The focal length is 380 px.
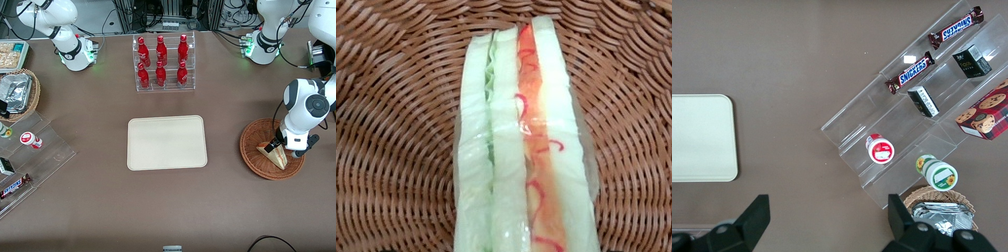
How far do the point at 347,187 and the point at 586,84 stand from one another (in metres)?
0.160

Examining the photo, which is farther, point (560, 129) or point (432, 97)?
point (432, 97)

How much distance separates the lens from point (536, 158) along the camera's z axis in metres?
0.138

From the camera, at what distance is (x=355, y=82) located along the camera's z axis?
0.235m

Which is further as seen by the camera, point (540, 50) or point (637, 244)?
point (637, 244)

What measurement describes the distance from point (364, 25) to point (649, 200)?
7.63 inches

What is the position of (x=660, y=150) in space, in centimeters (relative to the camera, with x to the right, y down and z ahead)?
(9.5, 1.5, 22.2)

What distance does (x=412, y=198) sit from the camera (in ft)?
0.779

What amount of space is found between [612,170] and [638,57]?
69 mm

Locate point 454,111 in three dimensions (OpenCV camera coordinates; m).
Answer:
(-0.030, -0.009, 0.232)

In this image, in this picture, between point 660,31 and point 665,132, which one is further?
point 665,132

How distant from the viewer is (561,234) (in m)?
0.123

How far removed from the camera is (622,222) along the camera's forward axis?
0.229m

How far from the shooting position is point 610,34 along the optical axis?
0.208 m

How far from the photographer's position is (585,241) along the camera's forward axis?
0.122 m

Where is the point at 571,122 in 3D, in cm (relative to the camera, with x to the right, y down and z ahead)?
(2.6, -0.1, 14.6)

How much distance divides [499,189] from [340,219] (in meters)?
0.151

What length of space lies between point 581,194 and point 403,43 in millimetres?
150

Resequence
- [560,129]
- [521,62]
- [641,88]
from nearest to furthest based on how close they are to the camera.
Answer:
[560,129] → [521,62] → [641,88]

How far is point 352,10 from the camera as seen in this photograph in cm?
20.1

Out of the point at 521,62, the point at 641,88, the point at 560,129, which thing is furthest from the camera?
the point at 641,88

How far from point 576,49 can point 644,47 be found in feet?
0.128

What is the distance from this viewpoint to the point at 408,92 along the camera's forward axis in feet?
0.765
